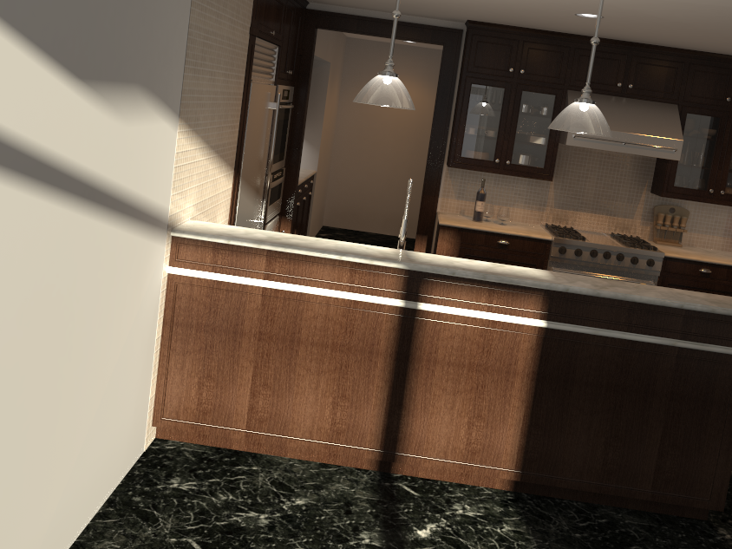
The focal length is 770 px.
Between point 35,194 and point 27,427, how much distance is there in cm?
76

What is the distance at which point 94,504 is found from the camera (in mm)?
3268

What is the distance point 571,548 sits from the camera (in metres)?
3.52

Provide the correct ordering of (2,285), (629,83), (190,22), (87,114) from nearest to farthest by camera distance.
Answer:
(2,285) → (87,114) → (190,22) → (629,83)

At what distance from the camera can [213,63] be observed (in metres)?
3.91

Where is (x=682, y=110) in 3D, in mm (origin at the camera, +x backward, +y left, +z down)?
(-6287, -2664, -1374)

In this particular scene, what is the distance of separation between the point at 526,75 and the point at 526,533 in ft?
13.0

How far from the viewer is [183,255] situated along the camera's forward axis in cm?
372

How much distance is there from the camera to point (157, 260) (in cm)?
354

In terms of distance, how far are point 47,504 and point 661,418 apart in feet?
8.87

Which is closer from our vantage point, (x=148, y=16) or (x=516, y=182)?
(x=148, y=16)

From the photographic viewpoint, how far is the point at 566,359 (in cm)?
372

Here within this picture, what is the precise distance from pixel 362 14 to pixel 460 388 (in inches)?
158

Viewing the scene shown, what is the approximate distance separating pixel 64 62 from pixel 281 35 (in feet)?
11.6

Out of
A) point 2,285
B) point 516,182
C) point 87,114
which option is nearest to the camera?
point 2,285

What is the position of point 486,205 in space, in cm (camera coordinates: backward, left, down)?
(-661, -105, -59)

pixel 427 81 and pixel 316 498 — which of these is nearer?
pixel 316 498

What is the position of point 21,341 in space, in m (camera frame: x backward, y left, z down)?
(-2.35, 1.03, 0.20)

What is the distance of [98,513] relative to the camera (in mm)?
3319

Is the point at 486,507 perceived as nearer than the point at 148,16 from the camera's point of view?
No

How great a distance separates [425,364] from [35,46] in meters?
2.32

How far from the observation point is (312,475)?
3.85 metres

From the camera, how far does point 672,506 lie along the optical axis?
3921 millimetres
